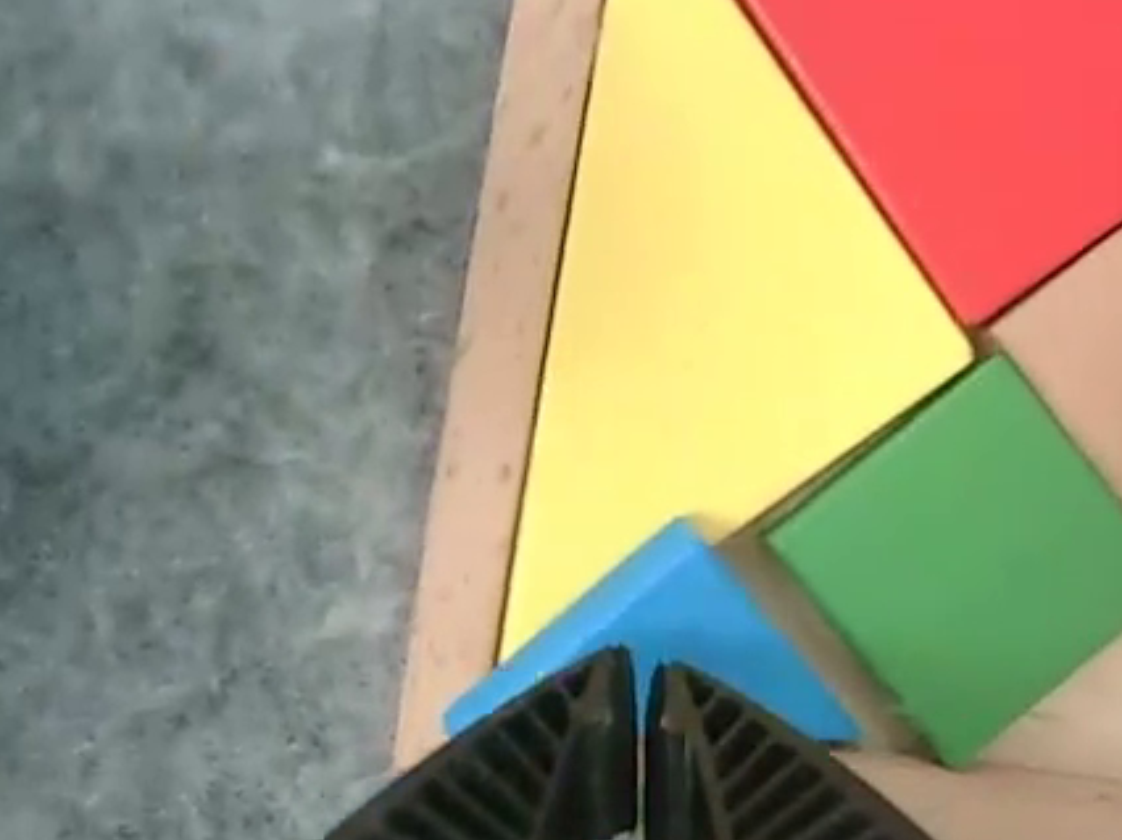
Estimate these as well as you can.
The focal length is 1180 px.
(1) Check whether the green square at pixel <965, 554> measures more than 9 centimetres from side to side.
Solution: no
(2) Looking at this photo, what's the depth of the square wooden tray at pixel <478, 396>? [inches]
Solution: I'd say 5.5 inches.
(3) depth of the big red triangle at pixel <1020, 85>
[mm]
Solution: Looks like 145 millimetres.
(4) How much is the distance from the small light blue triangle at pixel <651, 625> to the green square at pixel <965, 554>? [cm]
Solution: Somewhere around 3.9 centimetres.
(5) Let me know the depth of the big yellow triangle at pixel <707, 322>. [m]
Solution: It's about 0.142 metres away.
